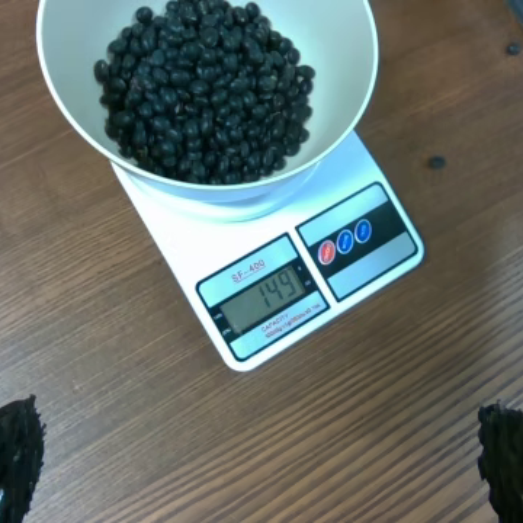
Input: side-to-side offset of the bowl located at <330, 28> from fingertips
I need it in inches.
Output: Estimate: 1.4 in right.
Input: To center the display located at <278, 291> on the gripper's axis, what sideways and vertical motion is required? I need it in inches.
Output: It's 0.2 in right and 2.9 in down in the gripper's frame.
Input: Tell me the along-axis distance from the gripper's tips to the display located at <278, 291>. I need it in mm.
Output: 186 mm from the fingertips.
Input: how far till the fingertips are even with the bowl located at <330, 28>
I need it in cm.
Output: Around 23.6 cm forward.
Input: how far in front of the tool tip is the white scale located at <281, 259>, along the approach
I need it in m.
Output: It's 0.196 m.
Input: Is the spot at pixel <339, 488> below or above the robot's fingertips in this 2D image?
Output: In the 2D image, the spot at pixel <339, 488> is below the robot's fingertips.
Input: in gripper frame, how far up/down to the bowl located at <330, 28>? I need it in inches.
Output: In the tool frame, the vertical correction needed to align with the bowl located at <330, 28> is 2.9 in up.
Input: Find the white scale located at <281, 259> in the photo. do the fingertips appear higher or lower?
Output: The fingertips are lower in the photo.
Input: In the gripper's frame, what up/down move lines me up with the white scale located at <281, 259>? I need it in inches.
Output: You'd move 2.2 in down.
